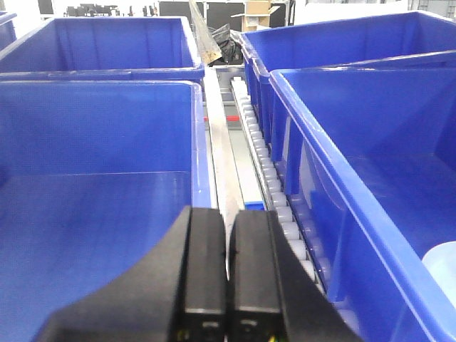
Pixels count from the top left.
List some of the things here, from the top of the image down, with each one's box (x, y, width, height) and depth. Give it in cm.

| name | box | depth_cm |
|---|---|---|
| clear plastic bag | [189, 0, 33, 64] | 74.1 |
| blue plastic bin | [242, 11, 214, 132] | 87.7 |
| blue plastic bin | [0, 17, 204, 65] | 92.9 |
| blue plastic bin | [271, 68, 185, 274] | 65.2 |
| blue plastic bin | [0, 81, 210, 261] | 56.9 |
| white round object | [248, 123, 11, 9] | 76.4 |
| white round object | [251, 131, 12, 9] | 73.2 |
| white round object | [253, 138, 13, 11] | 70.1 |
| white round object | [256, 147, 13, 12] | 67.0 |
| white round object | [263, 168, 14, 12] | 61.2 |
| white round object | [266, 179, 15, 14] | 57.9 |
| white round object | [271, 192, 16, 15] | 54.9 |
| white round object | [275, 207, 18, 16] | 51.9 |
| white round object | [281, 222, 19, 18] | 49.0 |
| white round object | [289, 240, 17, 21] | 46.1 |
| white round object | [423, 241, 33, 67] | 42.5 |
| white round object | [301, 260, 15, 22] | 43.0 |

